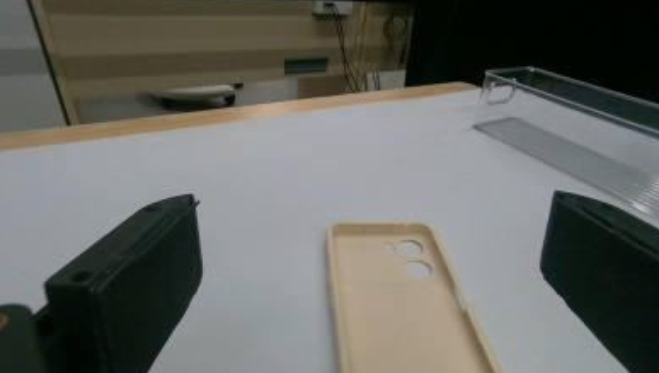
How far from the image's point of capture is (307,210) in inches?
11.90

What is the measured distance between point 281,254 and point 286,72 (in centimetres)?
144.4

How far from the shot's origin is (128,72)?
1285 mm

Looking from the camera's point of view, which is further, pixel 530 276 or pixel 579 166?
pixel 579 166

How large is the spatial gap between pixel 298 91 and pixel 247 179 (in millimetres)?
1996

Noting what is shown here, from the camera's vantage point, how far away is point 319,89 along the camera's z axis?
6.594ft

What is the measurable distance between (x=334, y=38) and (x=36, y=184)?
1.487m

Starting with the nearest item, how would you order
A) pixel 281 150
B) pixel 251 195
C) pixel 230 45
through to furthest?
pixel 251 195, pixel 281 150, pixel 230 45

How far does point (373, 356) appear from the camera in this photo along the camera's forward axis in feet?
0.637

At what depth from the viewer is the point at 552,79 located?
47.2 centimetres

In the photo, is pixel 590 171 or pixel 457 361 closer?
pixel 457 361

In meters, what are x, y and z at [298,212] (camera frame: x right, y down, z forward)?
(-0.025, 0.021, 0.298)

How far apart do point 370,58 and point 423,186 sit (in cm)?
153.1

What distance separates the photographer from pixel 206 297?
0.718ft

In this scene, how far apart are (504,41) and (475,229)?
3.695 ft

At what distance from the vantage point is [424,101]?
567mm

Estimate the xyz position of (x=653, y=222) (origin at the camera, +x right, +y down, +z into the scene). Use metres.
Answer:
(0.293, 0.032, 0.330)

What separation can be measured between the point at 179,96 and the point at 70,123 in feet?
2.457

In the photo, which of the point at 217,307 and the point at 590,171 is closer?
the point at 217,307

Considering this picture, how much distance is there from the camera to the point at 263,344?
19.5cm

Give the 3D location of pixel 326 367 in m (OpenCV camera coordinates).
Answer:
(-0.002, 0.092, 0.187)

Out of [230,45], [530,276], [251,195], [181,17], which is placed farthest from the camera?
[230,45]

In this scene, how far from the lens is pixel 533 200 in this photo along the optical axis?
34.2 centimetres
